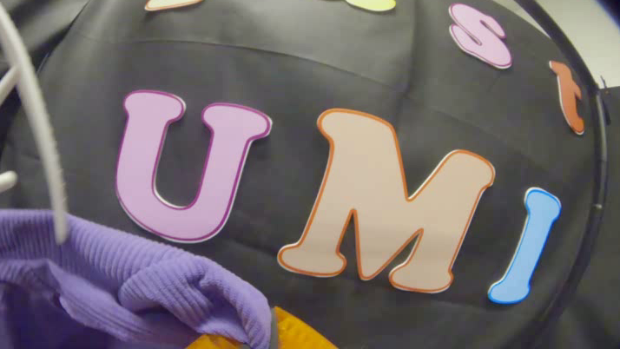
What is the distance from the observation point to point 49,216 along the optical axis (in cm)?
9.6

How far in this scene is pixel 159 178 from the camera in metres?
0.435

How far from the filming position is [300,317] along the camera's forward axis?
0.421 m

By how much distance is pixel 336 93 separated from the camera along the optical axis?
443 millimetres

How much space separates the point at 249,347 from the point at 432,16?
741 mm

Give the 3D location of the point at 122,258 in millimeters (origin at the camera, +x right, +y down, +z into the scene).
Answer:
(-85, 43, 100)

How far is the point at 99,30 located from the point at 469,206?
92.3cm

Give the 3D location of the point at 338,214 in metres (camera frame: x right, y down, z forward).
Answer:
(0.045, 0.070, 0.423)

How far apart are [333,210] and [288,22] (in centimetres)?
41.3

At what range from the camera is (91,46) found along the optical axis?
1.457ft

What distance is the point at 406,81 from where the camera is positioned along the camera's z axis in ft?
1.517

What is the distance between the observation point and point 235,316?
0.340 feet

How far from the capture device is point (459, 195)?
43.8 cm

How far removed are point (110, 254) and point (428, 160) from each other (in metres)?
0.457

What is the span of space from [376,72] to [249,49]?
9.08 inches

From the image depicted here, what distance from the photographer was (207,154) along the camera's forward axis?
436 mm

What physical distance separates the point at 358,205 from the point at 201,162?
0.266 meters

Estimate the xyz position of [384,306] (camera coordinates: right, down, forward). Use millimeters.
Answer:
(146, 264, 438)
